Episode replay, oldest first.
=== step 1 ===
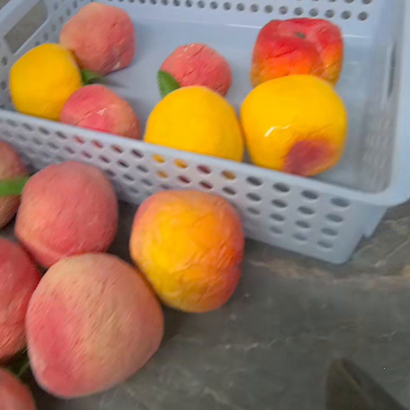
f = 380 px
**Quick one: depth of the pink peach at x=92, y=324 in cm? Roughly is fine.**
18 cm.

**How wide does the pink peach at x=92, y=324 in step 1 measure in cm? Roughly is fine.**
7 cm.

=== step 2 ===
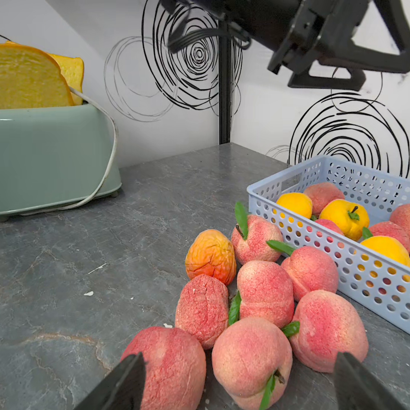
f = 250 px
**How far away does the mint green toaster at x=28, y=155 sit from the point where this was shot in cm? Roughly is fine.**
40 cm.

